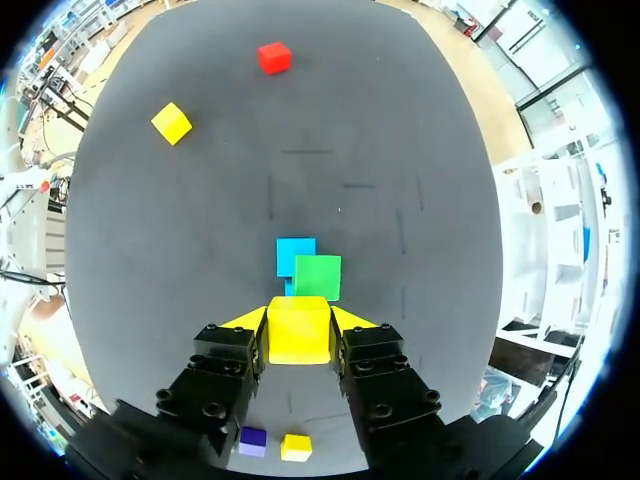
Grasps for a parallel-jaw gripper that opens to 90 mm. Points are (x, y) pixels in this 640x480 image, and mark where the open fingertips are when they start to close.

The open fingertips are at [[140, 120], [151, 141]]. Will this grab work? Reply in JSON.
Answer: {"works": false, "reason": "misses"}

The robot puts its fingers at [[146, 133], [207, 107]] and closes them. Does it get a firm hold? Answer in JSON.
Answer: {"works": true}

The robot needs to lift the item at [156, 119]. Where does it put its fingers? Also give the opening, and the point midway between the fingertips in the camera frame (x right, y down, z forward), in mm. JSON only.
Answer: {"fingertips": [[156, 142], [194, 112]], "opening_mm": 54, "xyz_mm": [-144, -116, 177]}

